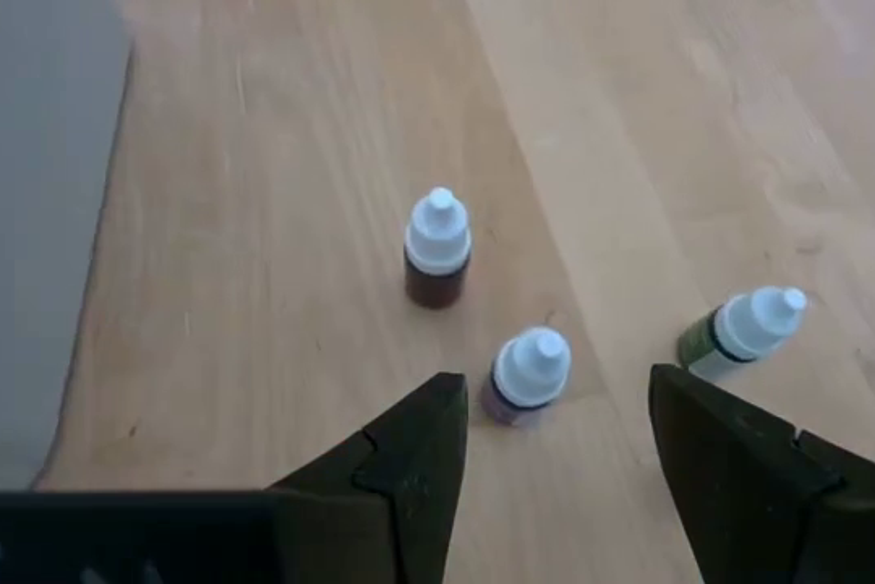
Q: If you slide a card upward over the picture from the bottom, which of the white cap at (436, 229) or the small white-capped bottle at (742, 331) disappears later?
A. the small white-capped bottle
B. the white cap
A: B
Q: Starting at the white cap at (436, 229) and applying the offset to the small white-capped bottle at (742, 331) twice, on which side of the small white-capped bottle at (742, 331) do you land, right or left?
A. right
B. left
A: A
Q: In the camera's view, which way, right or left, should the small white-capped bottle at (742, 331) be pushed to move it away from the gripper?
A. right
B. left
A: A
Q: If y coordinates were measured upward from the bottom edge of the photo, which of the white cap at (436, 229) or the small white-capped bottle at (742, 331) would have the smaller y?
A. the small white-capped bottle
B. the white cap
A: A
